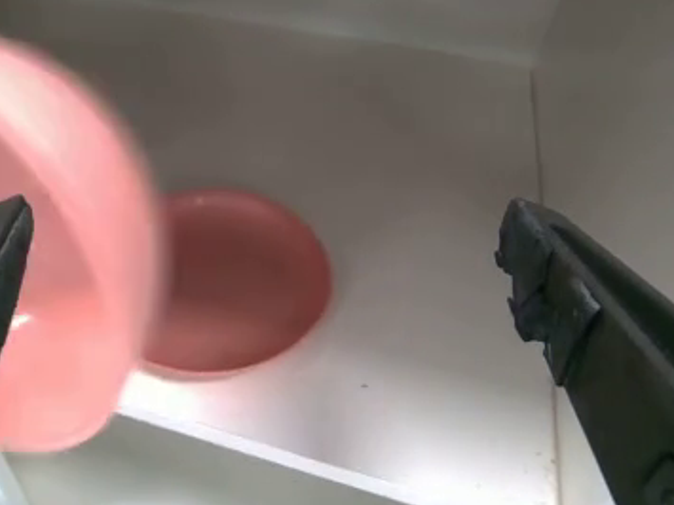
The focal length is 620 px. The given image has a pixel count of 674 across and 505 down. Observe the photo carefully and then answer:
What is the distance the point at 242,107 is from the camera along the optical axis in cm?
56.2

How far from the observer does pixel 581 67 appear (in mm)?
510

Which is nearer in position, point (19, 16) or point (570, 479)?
point (570, 479)

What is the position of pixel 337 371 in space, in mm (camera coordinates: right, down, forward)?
(-1, 74, 396)

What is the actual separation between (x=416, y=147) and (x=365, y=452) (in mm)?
279

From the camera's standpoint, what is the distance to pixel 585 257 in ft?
0.355

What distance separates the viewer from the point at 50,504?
1.849 feet

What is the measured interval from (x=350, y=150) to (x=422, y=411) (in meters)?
0.239

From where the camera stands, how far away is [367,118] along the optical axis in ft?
1.861

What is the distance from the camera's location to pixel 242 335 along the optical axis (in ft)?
1.268

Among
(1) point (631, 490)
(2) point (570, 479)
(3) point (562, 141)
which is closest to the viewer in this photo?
(1) point (631, 490)

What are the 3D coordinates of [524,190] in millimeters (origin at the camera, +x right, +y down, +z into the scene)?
(146, -50, 523)

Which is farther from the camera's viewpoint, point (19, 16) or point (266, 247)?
point (19, 16)

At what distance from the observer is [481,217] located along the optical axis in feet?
1.639

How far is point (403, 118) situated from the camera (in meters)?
0.571

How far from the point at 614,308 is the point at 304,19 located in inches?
24.41

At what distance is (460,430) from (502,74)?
38.1 cm

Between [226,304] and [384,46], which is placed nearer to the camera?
[226,304]

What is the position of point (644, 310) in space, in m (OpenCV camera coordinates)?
(0.043, 0.008, 0.097)

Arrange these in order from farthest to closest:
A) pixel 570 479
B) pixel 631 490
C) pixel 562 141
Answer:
pixel 562 141, pixel 570 479, pixel 631 490

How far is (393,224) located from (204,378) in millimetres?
193

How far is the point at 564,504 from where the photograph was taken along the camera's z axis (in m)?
0.353

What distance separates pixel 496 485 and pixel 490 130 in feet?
1.043
